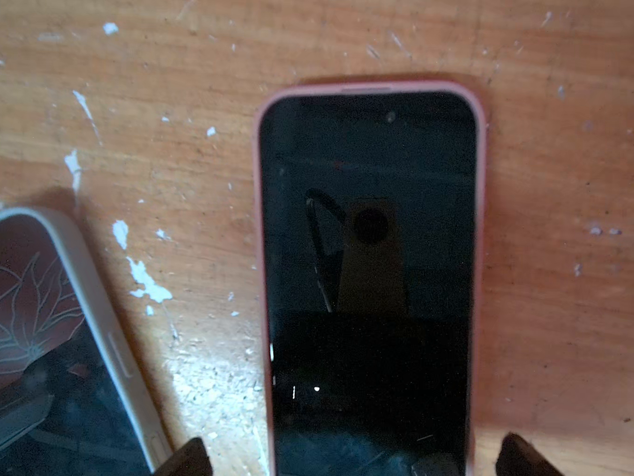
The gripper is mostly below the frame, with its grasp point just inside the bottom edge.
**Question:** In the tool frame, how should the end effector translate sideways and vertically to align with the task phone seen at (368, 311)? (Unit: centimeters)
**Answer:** right: 0.6, then up: 2.4

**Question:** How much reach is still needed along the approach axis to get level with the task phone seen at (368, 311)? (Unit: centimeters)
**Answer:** 3.4

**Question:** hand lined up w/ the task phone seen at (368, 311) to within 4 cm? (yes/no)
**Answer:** Yes

